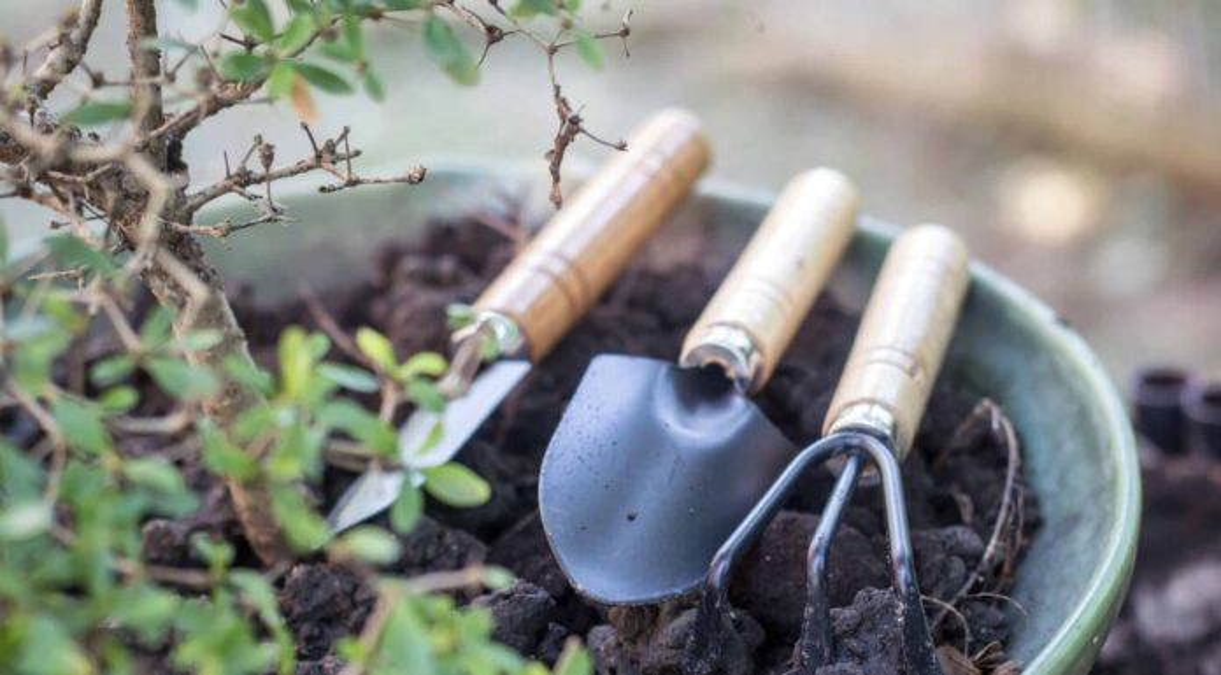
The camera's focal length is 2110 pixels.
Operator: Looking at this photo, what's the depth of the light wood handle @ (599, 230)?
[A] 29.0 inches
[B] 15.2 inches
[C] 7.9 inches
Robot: [A] 29.0 inches
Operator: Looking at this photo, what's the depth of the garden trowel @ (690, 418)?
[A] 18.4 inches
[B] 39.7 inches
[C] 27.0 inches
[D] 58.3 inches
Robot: [C] 27.0 inches
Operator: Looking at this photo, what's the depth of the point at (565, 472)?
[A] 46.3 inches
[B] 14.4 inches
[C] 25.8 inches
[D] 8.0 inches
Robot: [C] 25.8 inches
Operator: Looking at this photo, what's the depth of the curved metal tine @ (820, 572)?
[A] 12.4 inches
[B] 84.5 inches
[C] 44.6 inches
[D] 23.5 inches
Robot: [D] 23.5 inches
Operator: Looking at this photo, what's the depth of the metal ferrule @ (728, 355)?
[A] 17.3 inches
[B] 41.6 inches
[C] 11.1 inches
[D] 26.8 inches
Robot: [D] 26.8 inches
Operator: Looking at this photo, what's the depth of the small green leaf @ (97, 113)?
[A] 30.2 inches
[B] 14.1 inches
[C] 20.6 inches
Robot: [C] 20.6 inches
